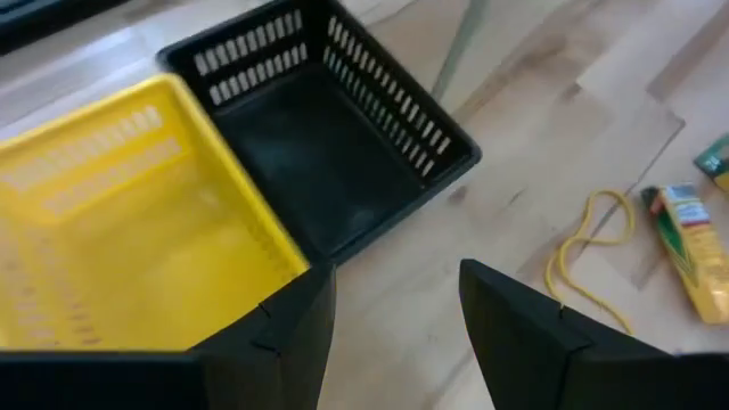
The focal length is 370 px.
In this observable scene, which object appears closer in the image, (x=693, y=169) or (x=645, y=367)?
(x=645, y=367)

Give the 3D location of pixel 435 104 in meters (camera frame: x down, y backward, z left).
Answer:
(-0.058, -0.205, -0.038)

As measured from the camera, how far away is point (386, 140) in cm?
25.0

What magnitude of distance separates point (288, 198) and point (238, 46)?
0.321 feet

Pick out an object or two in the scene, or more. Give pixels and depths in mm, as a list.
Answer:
- yellow basket (104, 229): 207 mm

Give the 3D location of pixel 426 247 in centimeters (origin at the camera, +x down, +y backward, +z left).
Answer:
(2.5, -23.1, -3.7)

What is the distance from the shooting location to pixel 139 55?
0.851 feet

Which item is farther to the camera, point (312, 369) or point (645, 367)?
point (312, 369)

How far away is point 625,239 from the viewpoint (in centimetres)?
25.1

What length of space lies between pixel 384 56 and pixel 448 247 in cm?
12.2

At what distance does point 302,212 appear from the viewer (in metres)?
0.227

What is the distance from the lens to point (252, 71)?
9.53 inches

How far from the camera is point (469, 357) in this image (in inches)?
8.21

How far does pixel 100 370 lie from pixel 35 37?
0.327m

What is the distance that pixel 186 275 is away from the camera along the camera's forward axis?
0.673 feet

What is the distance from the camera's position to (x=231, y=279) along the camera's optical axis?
207 mm

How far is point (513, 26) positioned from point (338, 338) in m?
0.293

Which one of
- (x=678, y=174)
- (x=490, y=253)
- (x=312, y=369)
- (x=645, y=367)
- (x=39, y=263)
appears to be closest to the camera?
(x=645, y=367)
